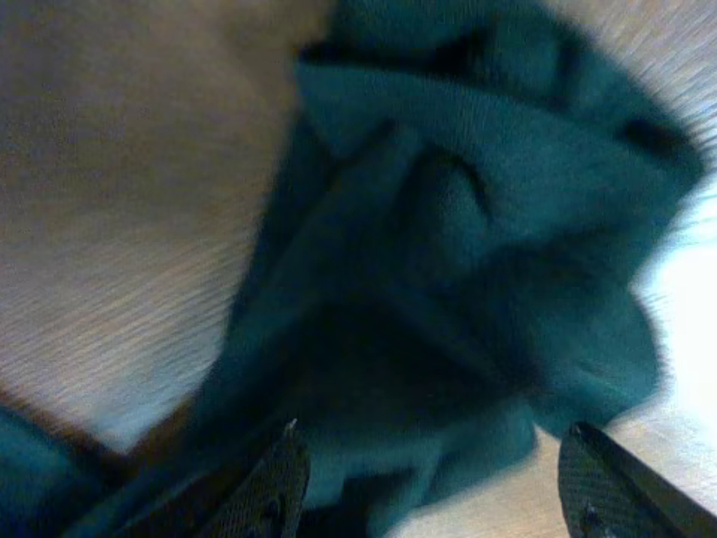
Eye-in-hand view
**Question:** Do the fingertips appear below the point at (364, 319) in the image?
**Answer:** Yes.

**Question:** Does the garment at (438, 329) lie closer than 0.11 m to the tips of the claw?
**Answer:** Yes.

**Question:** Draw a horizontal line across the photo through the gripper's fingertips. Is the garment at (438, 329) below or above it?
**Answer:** Above.

